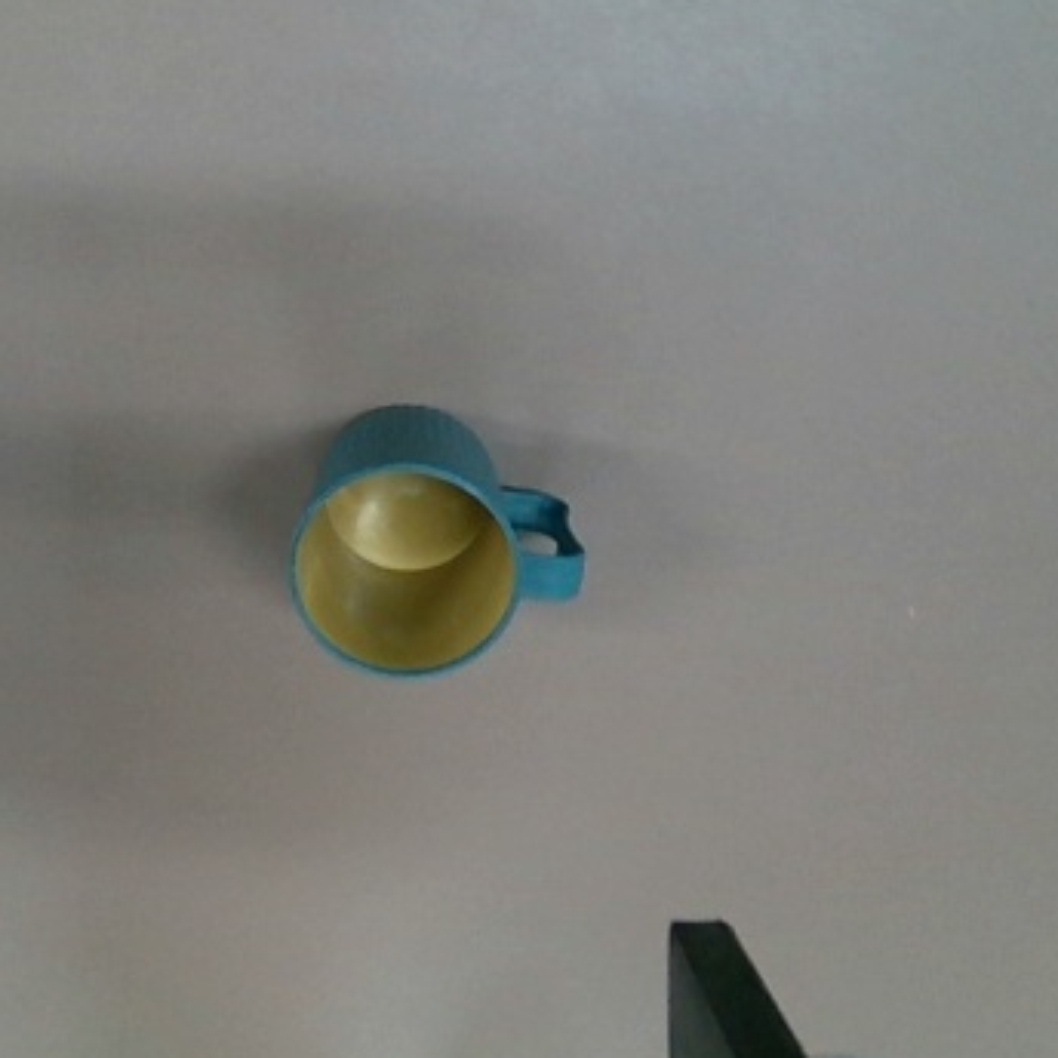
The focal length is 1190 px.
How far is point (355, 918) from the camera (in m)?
0.58
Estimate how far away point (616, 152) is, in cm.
45.8
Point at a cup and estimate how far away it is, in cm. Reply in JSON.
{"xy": [413, 570], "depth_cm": 51.6}
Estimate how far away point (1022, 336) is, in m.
0.47
